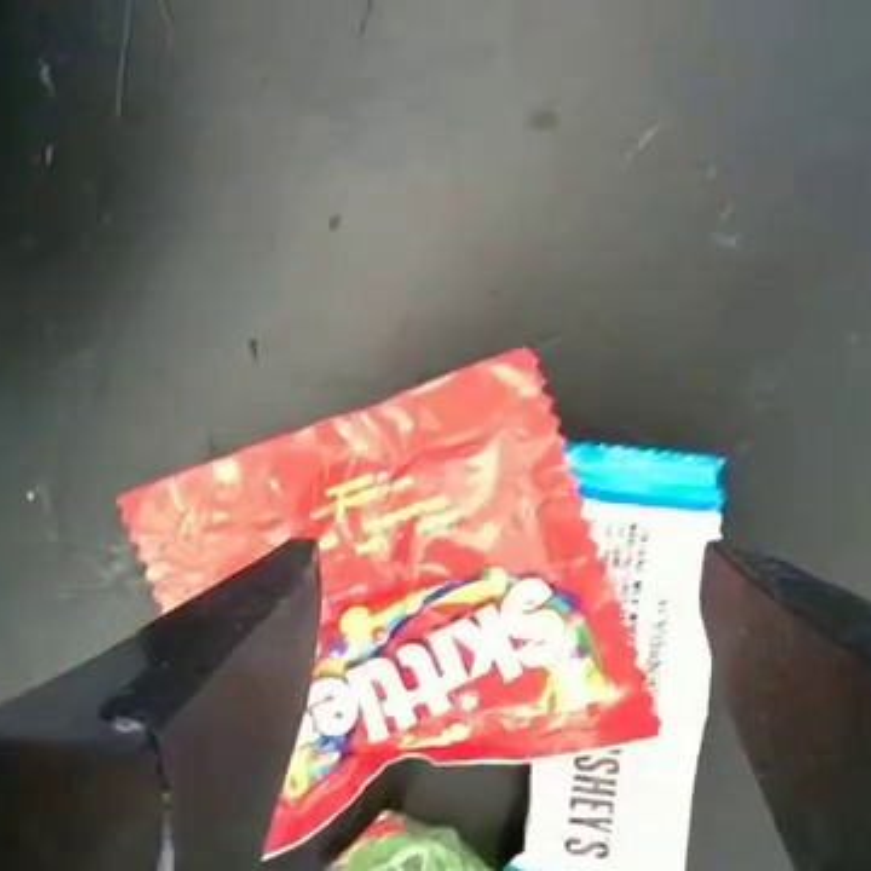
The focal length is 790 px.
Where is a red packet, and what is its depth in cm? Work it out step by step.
Location: (407, 608)
Opposite edges: (324, 422), (442, 763)
Size in the image = sqrt((442 - 324)**2 + (763 - 422)**2) = 361 px
Actual size ~ 6.7 cm
Distance = focal length * actual size / size in the image = 790 * 6.7 / 361 = 14.7 cm
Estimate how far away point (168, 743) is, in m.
0.061
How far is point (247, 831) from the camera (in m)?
0.079
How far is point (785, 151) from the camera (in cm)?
15.1
